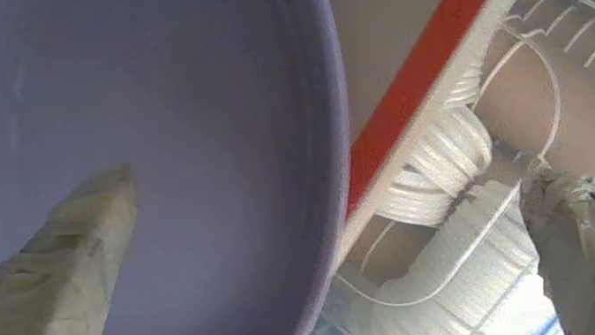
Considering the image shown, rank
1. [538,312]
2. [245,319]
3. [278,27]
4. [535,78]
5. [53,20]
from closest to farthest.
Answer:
[278,27]
[245,319]
[53,20]
[538,312]
[535,78]

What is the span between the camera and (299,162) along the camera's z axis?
13.9cm

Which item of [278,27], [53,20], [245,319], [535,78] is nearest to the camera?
[278,27]

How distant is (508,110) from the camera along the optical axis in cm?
36.8

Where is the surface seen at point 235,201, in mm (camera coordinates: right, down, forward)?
(-18, 10, 159)

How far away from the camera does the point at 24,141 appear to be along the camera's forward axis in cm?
22.2

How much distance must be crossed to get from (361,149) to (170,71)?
6.5cm

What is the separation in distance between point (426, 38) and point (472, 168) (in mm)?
240

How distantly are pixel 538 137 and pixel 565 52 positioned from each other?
52 millimetres

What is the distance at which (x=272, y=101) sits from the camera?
0.144m

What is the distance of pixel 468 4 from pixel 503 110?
10.12 inches

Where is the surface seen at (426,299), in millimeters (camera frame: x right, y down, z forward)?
(82, 84, 356)

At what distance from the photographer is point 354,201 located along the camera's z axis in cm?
14.9

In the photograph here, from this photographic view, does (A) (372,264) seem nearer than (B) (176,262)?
No

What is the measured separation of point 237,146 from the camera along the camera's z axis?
15.7 centimetres

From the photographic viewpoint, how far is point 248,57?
0.148m

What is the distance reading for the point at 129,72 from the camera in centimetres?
18.5

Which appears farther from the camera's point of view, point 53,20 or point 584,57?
point 584,57

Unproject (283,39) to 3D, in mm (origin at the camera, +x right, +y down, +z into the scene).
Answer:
(-3, -29, 136)

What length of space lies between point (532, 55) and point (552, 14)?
0.026 metres

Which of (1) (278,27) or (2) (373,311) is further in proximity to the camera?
(2) (373,311)

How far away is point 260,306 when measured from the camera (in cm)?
15.2

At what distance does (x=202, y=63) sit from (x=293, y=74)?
0.038 m
